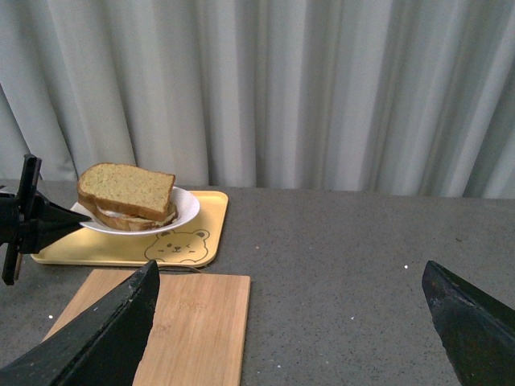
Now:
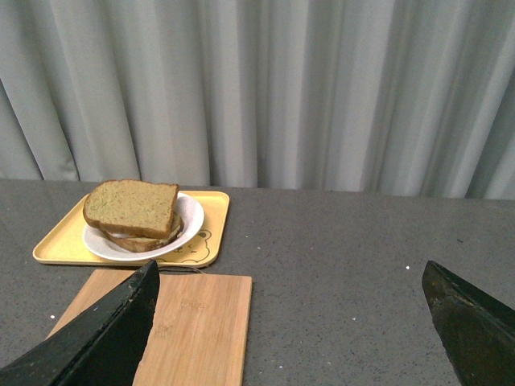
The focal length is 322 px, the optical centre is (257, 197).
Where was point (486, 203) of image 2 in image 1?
[485, 202]
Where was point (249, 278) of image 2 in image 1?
[248, 278]
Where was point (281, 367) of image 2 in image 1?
[279, 366]
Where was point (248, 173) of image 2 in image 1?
[246, 173]
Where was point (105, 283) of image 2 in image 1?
[103, 283]
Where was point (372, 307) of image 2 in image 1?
[371, 306]
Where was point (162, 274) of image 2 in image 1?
[161, 274]
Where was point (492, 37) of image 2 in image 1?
[489, 36]
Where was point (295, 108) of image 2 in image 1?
[294, 108]
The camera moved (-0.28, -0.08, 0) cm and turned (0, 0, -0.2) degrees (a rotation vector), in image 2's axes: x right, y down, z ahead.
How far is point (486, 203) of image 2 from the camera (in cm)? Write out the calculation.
Same point in image 1: (485, 202)
Lens distortion: small
Corrected for the turn = (485, 202) rotated by (0, 0, 0.2) degrees = (485, 203)
Disparity in x = 485 - 486 = -1 px, too small to triangulate
Depth ~ 66.3 cm
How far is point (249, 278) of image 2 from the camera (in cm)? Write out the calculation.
Same point in image 1: (248, 278)
Lens distortion: small
Corrected for the turn = (248, 278) rotated by (0, 0, 0.2) degrees = (248, 278)
Disparity in x = 248 - 249 = -1 px, too small to triangulate
Depth ~ 45.7 cm
